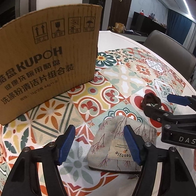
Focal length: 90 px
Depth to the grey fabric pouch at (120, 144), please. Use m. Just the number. 0.114
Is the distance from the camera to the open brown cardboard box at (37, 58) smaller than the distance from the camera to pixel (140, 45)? yes
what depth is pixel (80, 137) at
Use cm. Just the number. 12.8
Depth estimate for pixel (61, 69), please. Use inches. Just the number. 5.1
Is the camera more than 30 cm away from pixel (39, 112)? no
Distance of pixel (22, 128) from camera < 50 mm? no
